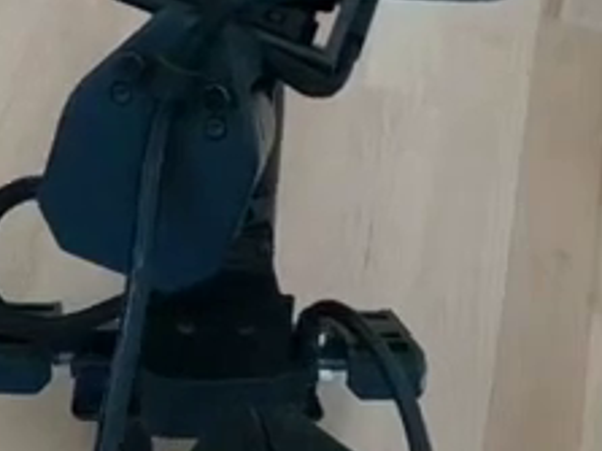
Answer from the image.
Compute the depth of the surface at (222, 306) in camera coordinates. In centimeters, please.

29.8

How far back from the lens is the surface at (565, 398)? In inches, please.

18.0

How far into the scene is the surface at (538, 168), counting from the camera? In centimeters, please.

51.6

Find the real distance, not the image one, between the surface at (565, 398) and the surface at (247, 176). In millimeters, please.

276

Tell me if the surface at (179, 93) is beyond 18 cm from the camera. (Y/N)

Y

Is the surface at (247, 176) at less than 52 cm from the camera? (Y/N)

Y

